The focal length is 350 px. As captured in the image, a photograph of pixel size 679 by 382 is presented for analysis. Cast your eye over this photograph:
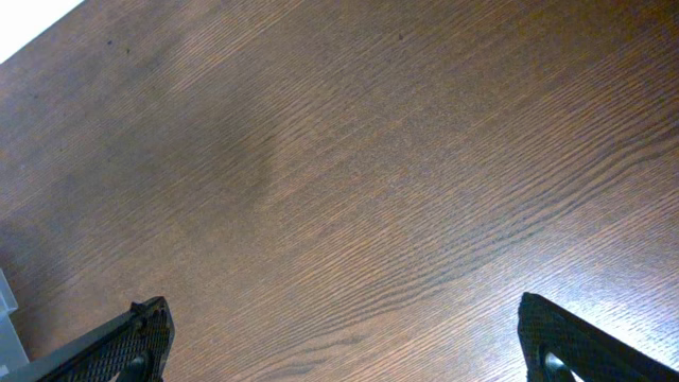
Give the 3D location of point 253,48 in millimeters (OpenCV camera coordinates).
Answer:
(-77, -130, 317)

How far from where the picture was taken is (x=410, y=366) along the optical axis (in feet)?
0.886

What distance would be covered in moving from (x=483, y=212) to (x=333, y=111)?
0.149 m

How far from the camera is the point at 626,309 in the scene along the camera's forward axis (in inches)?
9.85

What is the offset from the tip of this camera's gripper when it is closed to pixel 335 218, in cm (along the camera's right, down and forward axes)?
(0.0, -1.1, 19.5)

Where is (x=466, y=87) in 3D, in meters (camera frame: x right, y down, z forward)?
(0.107, -0.084, 0.283)

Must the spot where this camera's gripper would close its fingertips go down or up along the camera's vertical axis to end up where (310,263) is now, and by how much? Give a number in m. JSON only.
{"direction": "down", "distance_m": 0.027}

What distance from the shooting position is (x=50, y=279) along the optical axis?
329 millimetres

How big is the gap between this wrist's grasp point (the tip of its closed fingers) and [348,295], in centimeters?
19.5

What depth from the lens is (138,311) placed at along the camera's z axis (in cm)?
8.3

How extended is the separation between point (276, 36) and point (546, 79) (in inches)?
9.17

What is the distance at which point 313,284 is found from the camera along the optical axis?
11.34 inches

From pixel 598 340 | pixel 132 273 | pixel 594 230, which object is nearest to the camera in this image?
pixel 598 340

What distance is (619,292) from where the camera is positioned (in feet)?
0.826

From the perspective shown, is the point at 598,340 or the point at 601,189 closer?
the point at 598,340

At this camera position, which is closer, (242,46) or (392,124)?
(392,124)

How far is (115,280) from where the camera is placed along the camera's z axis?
0.318 meters

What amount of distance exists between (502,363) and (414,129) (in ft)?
0.636

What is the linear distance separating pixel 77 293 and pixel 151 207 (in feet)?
0.359

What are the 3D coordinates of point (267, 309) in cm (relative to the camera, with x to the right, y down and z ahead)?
(-5.8, 10.2, 29.2)

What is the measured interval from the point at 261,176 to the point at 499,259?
0.207 m

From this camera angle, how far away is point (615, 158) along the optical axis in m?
0.260

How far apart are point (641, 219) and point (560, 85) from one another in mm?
117

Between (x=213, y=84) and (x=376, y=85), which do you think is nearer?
(x=376, y=85)

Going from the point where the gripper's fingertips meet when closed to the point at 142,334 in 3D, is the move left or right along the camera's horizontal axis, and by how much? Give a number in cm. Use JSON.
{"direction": "left", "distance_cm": 4.7}

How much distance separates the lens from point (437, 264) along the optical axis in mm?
274

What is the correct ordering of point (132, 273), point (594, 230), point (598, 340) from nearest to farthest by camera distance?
1. point (598, 340)
2. point (594, 230)
3. point (132, 273)
